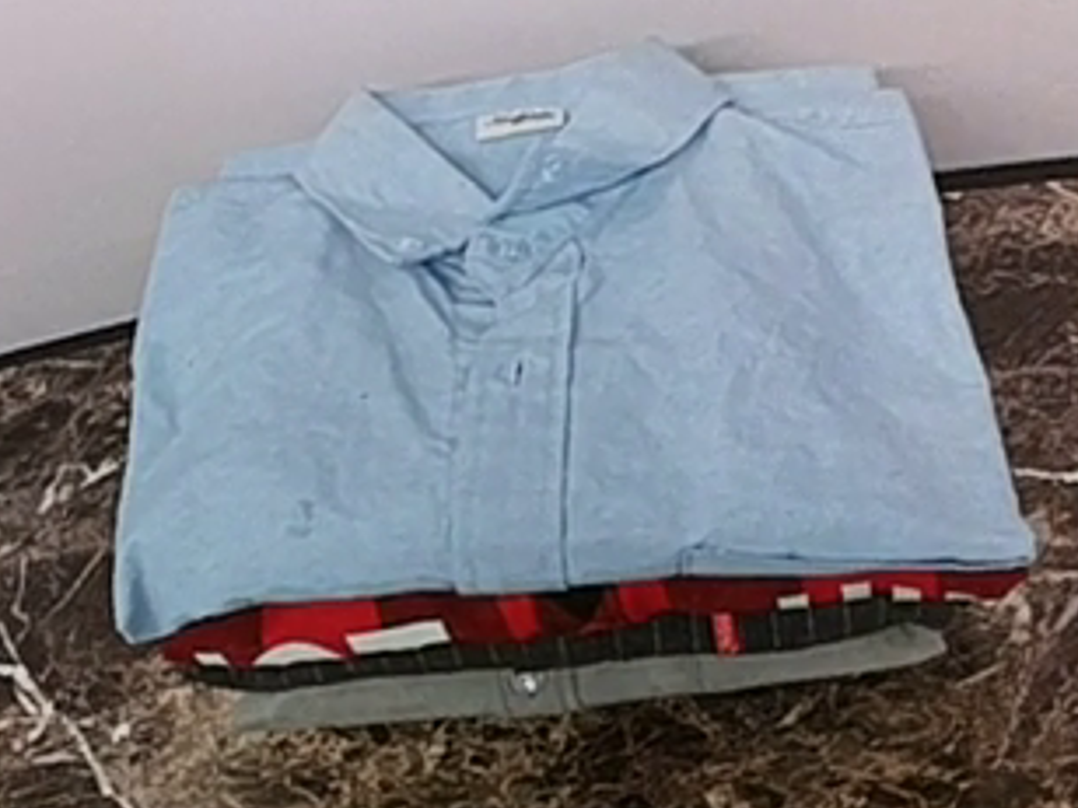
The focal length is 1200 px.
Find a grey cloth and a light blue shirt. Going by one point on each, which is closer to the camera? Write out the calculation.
Grey cloth: pixel (495, 694), depth ≈ 40.3 cm
Light blue shirt: pixel (603, 320), depth ≈ 34.5 cm
Compare the depths: 34.5 < 40.3
Closer to the camera: light blue shirt
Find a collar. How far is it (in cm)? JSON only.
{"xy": [635, 103], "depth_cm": 38.5}
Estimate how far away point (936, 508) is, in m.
0.29
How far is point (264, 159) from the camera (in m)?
0.46
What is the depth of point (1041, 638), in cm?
35.8
